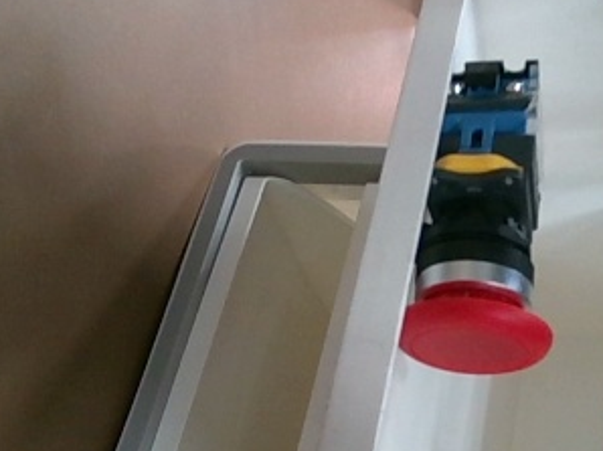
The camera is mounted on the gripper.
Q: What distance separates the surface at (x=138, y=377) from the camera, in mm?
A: roughly 361 mm
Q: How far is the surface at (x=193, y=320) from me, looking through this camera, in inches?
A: roughly 14.6 in
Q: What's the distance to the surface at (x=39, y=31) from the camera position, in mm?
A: roughly 285 mm
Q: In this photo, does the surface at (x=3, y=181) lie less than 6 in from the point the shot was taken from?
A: no
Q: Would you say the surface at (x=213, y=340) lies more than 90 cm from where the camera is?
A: no
